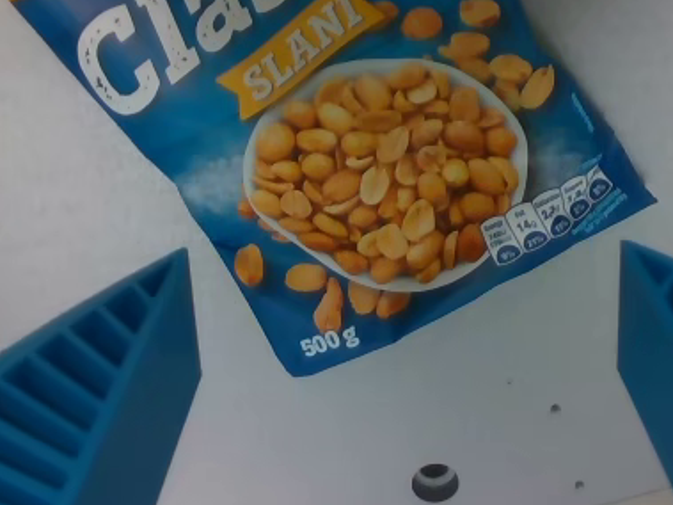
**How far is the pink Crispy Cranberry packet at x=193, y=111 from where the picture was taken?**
Not in frame.

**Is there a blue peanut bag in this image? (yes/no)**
Yes.

